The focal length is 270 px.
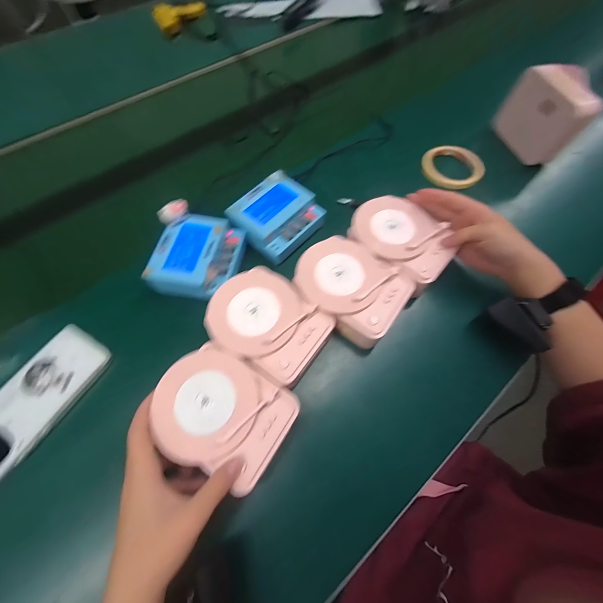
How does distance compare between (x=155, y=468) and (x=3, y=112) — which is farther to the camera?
(x=3, y=112)

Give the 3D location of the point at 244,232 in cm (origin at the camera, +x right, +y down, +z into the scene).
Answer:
(-7.9, -9.5, 37.4)

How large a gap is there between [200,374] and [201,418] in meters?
0.041

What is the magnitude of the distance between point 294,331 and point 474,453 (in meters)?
0.357

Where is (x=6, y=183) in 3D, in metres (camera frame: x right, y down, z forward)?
(-0.683, -0.274, 0.628)

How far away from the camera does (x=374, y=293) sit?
31.9 cm

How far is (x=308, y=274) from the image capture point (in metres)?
0.327

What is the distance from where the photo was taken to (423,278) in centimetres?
33.4

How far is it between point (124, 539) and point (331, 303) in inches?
10.50

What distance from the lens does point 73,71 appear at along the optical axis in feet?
2.313

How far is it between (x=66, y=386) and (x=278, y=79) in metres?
0.686

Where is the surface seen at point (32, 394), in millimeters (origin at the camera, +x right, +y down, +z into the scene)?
(-300, 103, 302)

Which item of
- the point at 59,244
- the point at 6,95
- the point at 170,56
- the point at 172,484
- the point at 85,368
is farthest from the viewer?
the point at 170,56

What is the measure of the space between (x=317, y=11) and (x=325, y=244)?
0.840 m

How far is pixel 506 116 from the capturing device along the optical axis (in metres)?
0.497

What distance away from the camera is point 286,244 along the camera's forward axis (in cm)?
37.3

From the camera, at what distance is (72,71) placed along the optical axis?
0.703 metres

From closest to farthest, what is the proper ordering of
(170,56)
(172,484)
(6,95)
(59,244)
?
(172,484) → (59,244) → (6,95) → (170,56)

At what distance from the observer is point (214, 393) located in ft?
0.889

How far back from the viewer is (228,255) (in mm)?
357

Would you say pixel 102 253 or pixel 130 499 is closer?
pixel 130 499

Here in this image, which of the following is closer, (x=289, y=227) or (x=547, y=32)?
(x=289, y=227)

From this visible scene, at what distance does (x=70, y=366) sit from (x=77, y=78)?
0.839 metres
